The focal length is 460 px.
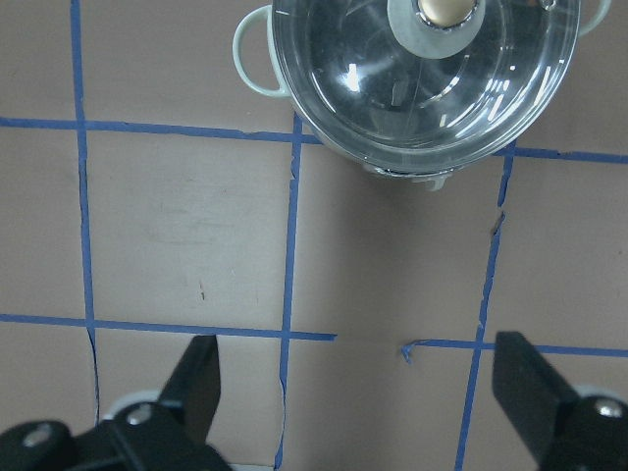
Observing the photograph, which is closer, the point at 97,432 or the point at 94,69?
the point at 97,432

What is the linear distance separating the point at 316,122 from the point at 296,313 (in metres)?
0.28

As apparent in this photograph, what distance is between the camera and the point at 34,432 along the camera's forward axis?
9.2 cm

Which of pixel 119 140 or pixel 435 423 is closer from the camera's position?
pixel 119 140

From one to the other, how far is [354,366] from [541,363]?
1.546 ft

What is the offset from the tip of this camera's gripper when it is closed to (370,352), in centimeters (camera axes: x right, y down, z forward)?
(4.8, 10.9, 41.0)

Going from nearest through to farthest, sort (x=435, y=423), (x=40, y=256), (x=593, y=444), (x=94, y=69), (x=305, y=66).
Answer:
(x=593, y=444) < (x=305, y=66) < (x=94, y=69) < (x=40, y=256) < (x=435, y=423)

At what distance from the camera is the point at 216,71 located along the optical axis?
0.49 meters

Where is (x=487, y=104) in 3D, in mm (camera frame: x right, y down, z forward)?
(130, -102, 360)

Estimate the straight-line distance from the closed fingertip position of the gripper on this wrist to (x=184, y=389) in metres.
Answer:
0.07

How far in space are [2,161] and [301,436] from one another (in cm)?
48.6

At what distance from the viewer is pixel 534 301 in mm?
554

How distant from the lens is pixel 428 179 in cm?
36.8

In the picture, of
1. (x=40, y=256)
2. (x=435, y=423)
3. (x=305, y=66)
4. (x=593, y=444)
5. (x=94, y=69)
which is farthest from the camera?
(x=435, y=423)

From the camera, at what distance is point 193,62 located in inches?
19.32

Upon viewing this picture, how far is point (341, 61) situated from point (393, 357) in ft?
1.18

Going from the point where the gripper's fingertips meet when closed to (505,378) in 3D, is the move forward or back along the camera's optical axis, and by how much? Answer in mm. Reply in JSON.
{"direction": "back", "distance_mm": 24}

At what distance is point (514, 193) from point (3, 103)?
0.58m

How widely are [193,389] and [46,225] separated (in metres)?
0.51

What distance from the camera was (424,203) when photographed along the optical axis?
526mm

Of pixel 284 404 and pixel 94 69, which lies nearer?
pixel 94 69

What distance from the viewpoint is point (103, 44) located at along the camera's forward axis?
48.6cm

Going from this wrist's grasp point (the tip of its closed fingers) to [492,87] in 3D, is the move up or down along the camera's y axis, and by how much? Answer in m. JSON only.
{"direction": "up", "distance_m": 0.154}

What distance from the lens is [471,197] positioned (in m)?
0.53

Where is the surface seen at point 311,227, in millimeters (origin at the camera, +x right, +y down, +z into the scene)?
(-12, -8, 533)

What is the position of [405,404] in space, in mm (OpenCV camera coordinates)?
(107, 218, 586)

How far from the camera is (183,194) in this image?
1.721 feet
